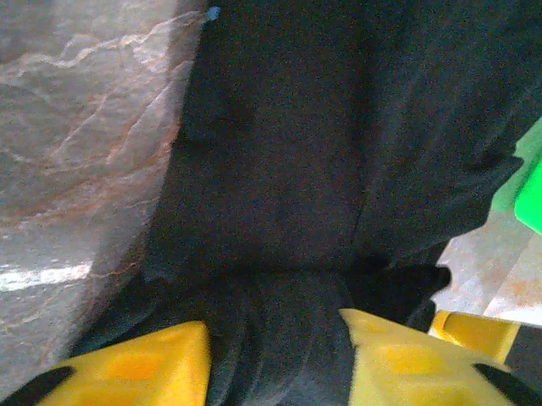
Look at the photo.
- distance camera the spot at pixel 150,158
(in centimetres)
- ~10.5cm
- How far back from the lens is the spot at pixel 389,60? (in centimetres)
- ~14.2cm
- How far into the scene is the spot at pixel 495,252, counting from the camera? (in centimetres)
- ~44.4cm
